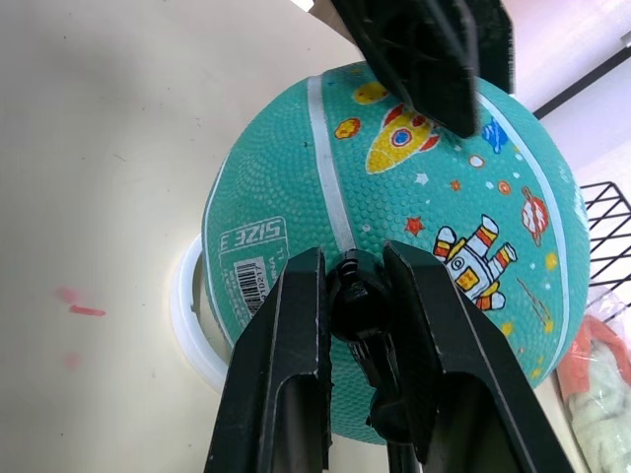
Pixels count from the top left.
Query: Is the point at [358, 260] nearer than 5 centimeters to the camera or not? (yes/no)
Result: No
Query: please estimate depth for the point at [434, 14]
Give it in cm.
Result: 9.8 centimeters
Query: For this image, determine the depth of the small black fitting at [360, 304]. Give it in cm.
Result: 8.7 centimeters
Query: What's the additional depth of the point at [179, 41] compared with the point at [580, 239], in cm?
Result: 22.5 centimeters
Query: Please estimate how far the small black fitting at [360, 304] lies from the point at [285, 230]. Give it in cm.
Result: 4.2 centimeters
